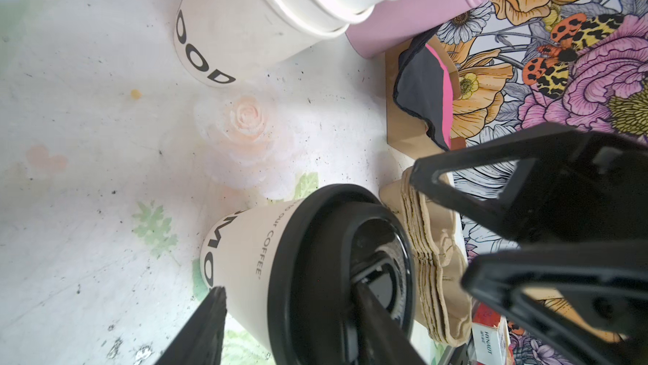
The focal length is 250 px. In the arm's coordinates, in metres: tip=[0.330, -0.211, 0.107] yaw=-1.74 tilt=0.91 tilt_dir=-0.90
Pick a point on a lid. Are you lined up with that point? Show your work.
Lid: pixel (328, 272)
Going straight down, the gripper lands at: (284, 297)
Offset right in the picture ≈ 0.009 m
Offset up in the picture ≈ 0.011 m
Picture right, in the arm's axes = (cos(yaw), sin(yaw)) = (cos(-1.74), sin(-1.74)) = (-0.168, -0.986)
Picture up, in the arm's axes = (-sin(yaw), cos(yaw)) = (0.986, -0.168)
Move = offset right · picture right + offset up · picture up = 0.009 · (-0.168, -0.986) + 0.011 · (0.986, -0.168) = (0.009, -0.011) m
New position = tip + move = (0.330, -0.211) + (0.009, -0.011) = (0.339, -0.222) m
Distance to move = √(0.009² + (-0.011)²) = 0.014 m
Lined up (within 0.02 m)? 0.014 < 0.02, so yes
